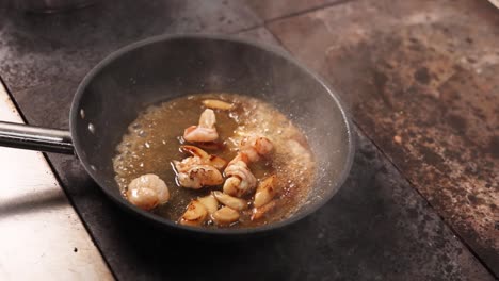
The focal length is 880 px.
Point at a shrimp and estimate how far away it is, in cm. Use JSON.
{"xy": [241, 168], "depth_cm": 81.9}
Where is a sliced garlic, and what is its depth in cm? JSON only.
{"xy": [230, 201], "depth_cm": 81.1}
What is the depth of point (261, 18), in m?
1.090
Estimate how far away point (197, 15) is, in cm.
108.1
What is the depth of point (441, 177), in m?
0.913
